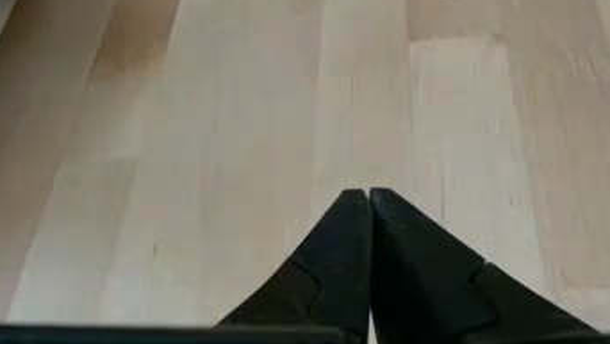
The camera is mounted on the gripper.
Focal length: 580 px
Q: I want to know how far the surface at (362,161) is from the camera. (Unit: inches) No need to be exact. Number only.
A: 10
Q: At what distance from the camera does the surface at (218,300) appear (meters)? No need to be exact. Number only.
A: 0.25
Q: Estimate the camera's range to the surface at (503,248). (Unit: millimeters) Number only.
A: 228
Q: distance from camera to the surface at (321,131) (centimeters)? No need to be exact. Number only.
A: 28
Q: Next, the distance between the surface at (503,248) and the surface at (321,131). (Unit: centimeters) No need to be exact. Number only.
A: 10
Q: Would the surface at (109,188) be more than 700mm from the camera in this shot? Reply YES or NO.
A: NO.
